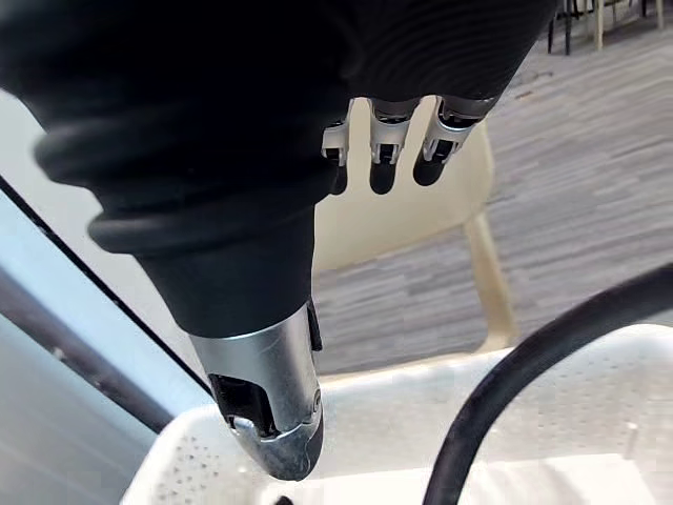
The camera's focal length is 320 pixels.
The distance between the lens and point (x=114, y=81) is 39 millimeters.
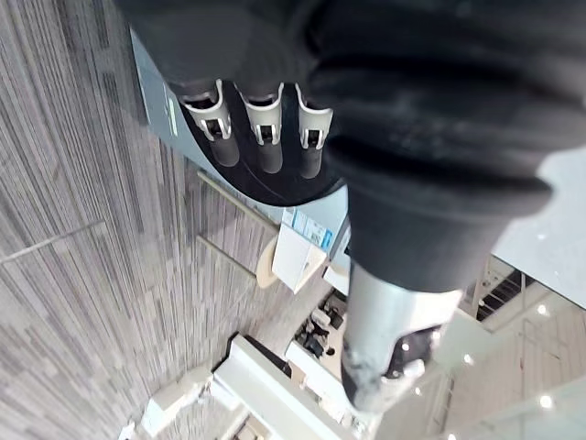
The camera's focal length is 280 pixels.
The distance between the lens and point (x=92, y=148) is 734 millimeters.
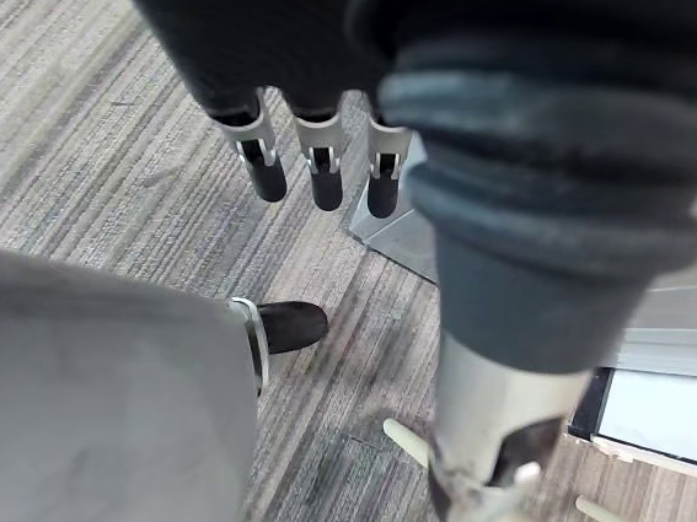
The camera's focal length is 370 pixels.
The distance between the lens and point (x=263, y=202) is 529 millimeters.
